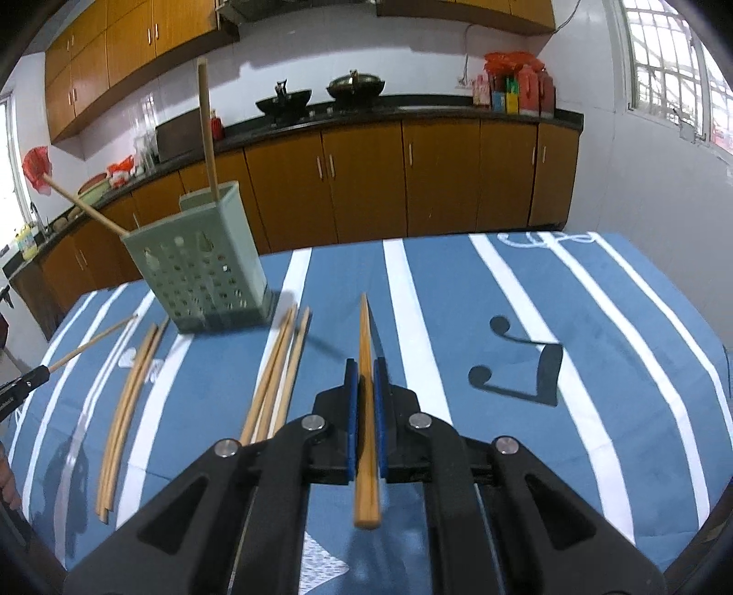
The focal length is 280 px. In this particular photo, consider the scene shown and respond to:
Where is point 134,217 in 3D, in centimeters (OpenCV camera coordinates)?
(-135.1, -47.4, 118.3)

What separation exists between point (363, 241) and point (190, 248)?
133.7cm

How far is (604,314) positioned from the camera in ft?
0.81

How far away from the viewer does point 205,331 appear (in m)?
0.29

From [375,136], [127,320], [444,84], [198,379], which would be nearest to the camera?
[198,379]

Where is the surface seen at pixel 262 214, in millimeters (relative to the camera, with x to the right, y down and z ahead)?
(-529, -435, 1343)

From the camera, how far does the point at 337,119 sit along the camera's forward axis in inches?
43.20

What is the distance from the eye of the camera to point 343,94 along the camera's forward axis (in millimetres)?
1205

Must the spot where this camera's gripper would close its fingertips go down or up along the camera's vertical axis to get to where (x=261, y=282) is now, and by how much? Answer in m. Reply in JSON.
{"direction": "up", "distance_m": 0.054}

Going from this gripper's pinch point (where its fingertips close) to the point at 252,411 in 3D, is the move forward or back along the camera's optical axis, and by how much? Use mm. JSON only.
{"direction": "forward", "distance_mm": 77}

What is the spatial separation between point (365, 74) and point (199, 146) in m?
1.17

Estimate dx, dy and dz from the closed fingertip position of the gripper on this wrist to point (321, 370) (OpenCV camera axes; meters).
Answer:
(-0.040, 0.027, 0.111)

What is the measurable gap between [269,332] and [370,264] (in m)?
0.16

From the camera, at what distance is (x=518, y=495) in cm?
4.5

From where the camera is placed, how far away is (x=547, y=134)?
115.3 centimetres

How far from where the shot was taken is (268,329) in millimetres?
287

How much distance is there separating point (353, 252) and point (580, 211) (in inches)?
70.96

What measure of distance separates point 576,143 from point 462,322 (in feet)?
5.94

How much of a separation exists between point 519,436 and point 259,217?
1.46 metres

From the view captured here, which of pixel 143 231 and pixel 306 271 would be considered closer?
pixel 143 231

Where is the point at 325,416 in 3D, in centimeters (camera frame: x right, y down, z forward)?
(-1.2, 3.7, 8.3)

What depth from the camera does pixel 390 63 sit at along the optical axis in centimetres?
132.2

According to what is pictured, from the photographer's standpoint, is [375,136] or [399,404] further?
[375,136]

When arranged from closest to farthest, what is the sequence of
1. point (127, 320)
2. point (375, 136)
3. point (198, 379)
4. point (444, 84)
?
point (198, 379) → point (127, 320) → point (375, 136) → point (444, 84)

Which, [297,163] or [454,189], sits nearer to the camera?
[297,163]

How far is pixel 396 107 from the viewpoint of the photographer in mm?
1317

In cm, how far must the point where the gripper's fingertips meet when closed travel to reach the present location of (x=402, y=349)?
12.6
